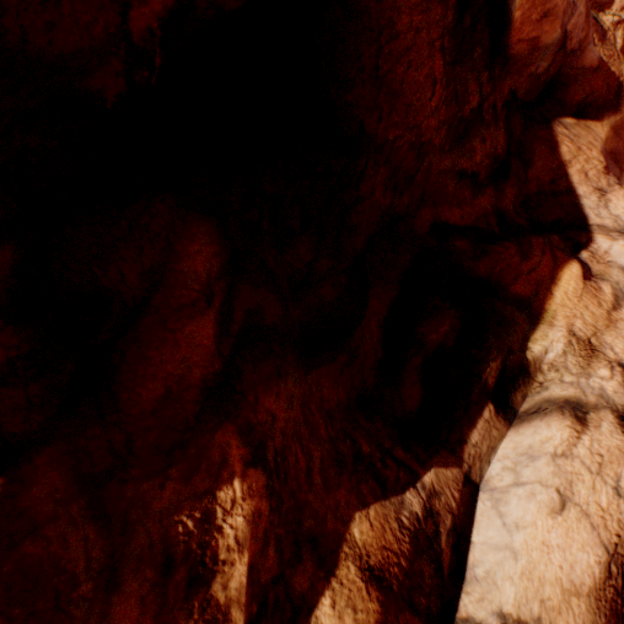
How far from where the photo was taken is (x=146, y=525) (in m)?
2.45

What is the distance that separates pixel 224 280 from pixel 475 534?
347 centimetres

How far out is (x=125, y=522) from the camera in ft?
7.92

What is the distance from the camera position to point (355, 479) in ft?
11.2

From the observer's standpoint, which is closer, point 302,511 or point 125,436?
point 125,436

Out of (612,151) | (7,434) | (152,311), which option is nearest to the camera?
(7,434)

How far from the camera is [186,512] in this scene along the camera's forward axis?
98.8 inches

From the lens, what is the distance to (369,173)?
16.5 feet

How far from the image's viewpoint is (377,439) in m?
3.82

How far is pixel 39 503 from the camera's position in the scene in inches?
83.4

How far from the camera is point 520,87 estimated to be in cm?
660

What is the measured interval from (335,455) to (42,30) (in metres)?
3.65

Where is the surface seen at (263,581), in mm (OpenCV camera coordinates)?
(-328, 1851, 2561)

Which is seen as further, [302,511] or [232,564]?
[302,511]

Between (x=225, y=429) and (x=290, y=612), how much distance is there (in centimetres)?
137

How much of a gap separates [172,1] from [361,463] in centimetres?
389

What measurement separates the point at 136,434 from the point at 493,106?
21.8 feet

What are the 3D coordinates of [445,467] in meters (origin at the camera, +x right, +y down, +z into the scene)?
(1.36, 1.59, 3.82)

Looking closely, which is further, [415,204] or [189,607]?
[415,204]

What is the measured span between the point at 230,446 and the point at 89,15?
289 centimetres

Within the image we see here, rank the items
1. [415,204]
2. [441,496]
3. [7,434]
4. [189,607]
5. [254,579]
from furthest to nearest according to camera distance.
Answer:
[415,204] → [441,496] → [254,579] → [189,607] → [7,434]

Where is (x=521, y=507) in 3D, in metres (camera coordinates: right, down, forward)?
(2.07, 1.94, 3.64)

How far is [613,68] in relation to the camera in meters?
16.4
